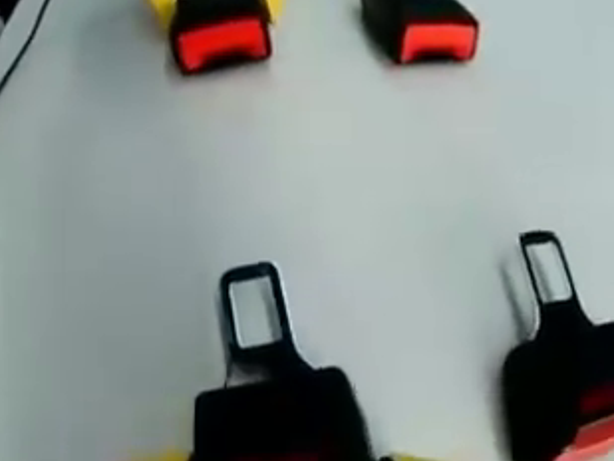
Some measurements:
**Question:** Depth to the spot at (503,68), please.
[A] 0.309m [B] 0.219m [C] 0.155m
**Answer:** [B] 0.219m

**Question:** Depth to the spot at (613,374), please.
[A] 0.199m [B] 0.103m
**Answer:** [B] 0.103m

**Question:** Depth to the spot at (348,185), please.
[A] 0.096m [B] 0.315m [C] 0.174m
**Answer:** [C] 0.174m

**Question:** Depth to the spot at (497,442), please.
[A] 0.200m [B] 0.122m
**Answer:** [B] 0.122m

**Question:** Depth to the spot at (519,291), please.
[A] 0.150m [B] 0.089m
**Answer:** [A] 0.150m

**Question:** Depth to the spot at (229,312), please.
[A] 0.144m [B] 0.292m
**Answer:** [A] 0.144m

